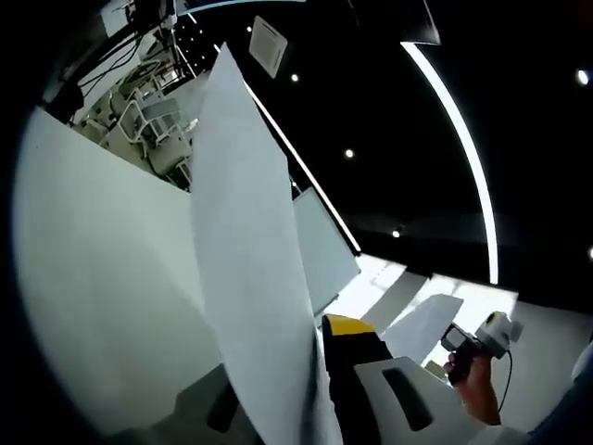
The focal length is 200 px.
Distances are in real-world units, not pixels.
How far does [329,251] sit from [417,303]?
2297 mm

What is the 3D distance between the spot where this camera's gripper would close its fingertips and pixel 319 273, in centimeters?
144.1

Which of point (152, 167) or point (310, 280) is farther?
point (152, 167)

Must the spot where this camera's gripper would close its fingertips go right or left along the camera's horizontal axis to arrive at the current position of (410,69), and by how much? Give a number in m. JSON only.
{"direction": "right", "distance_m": 1.031}

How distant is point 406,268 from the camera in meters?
3.669

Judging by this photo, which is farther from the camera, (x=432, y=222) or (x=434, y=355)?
(x=432, y=222)

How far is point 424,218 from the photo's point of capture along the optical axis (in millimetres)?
2720

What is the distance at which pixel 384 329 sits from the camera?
105.87 inches

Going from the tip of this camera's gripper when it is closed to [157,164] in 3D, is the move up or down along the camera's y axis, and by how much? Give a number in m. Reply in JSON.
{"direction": "up", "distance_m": 1.057}

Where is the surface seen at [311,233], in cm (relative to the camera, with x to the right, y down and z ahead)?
(-2.1, 7.3, 144.0)

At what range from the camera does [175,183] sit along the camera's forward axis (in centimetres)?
299.6

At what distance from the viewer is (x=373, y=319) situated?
9.887ft

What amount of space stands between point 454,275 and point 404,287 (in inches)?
38.58

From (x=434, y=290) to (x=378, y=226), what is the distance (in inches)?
67.79

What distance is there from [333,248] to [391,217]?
2220mm

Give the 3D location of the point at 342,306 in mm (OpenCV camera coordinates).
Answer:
(575, 1726, 3781)

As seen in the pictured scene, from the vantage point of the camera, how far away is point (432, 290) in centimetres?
276.6

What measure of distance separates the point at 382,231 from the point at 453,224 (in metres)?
1.688

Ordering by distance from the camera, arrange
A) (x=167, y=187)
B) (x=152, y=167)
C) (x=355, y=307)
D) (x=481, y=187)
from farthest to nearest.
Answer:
1. (x=355, y=307)
2. (x=152, y=167)
3. (x=481, y=187)
4. (x=167, y=187)

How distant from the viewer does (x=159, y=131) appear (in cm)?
203.9

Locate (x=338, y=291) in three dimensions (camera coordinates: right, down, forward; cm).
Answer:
(21.1, 60.2, 164.3)

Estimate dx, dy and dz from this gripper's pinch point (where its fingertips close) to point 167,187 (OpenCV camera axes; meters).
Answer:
(-0.303, -0.124, 0.191)

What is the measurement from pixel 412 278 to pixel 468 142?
276.9cm

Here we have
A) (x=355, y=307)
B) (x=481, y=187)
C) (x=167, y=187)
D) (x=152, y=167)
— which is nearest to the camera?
(x=167, y=187)

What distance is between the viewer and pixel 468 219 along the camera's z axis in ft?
6.653

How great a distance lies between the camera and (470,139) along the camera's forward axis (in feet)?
3.805

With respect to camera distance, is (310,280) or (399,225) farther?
(399,225)
